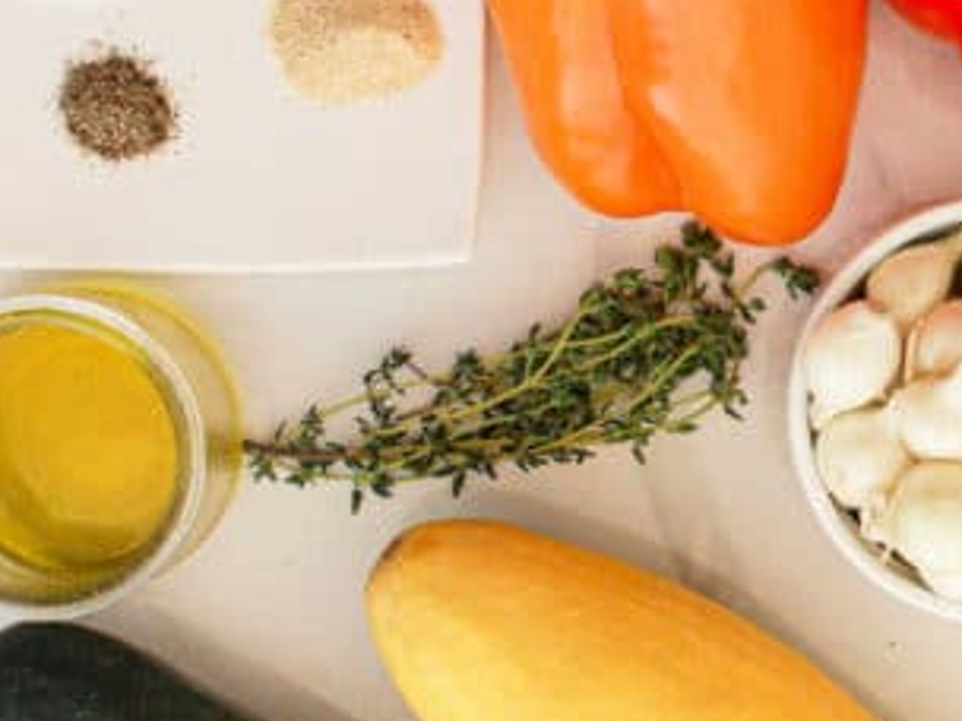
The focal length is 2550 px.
depth at the spot at column 305, row 349:
23.4 inches
distant one of the spot at column 675, row 510, the orange bell pepper at column 675, row 4:
The spot at column 675, row 510
the white square plate z distance from camera:
22.9 inches
